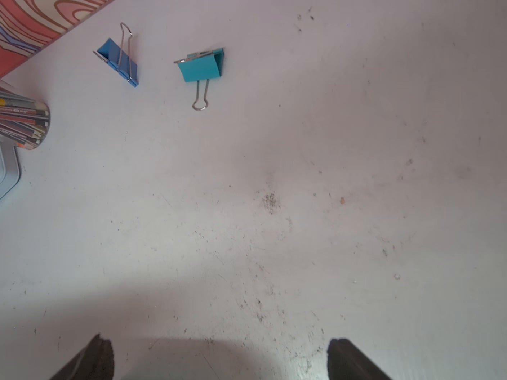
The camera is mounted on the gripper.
finger alignment to the blue binder clip located at (112, 54)	Left by 15.1 cm, up by 12.3 cm
